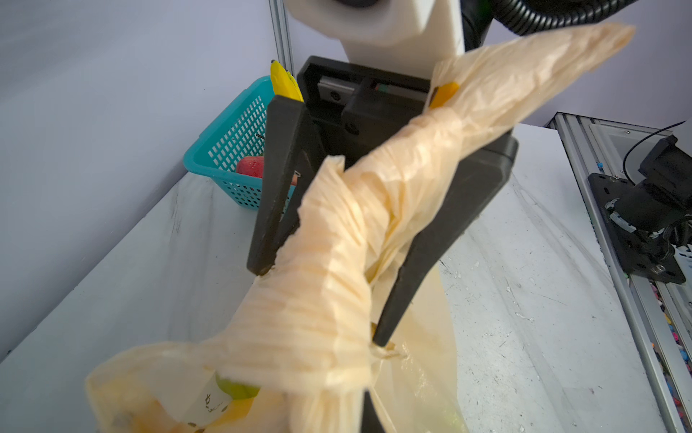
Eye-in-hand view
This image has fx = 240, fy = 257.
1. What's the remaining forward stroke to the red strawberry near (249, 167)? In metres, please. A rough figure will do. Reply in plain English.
Along the gripper's pointing direction, the red strawberry near (249, 167) lies ahead of the fingertips by 0.28 metres.
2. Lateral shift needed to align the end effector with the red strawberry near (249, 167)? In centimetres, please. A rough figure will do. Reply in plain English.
Relative to the jaws, the side-to-side position of the red strawberry near (249, 167) is 13 centimetres to the left.
